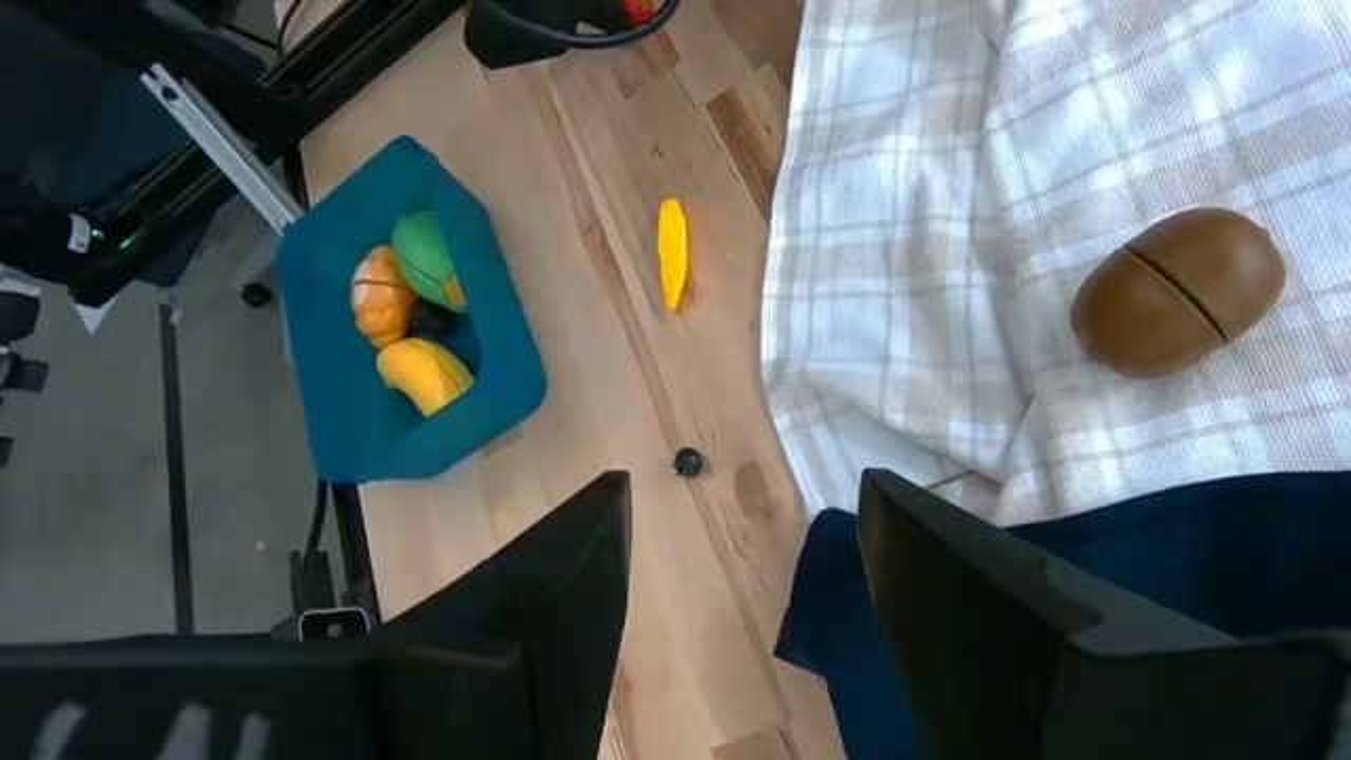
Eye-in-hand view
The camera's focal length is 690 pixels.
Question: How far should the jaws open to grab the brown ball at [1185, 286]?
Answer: about 4.7 centimeters

